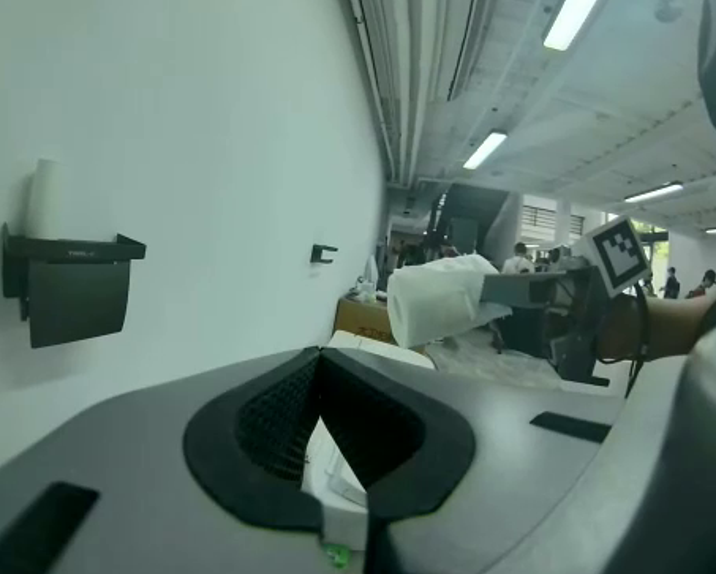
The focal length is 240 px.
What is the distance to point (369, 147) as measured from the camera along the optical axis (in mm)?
2289

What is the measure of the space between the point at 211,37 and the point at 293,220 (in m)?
0.713

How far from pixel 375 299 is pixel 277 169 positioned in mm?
1921

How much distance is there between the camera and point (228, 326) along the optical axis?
659 mm

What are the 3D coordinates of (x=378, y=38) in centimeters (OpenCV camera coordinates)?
(25.0, -186.2, 123.7)

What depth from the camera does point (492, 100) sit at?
2.121 meters

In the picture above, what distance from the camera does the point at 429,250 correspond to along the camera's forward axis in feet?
15.950

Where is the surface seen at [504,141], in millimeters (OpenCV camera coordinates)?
(2358, -2084, 3021)

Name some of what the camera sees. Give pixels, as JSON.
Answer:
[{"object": "holder", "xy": [70, 282]}]

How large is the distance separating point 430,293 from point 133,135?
508 mm

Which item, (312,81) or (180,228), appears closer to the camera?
(180,228)

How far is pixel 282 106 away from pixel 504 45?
7.187 ft

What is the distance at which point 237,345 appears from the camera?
0.739 meters

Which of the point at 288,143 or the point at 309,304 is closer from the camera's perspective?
the point at 288,143

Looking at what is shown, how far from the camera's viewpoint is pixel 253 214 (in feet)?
2.134

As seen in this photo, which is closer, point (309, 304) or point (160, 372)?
point (160, 372)

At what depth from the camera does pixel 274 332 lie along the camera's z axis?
3.300 feet

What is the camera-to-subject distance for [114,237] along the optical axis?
0.862ft
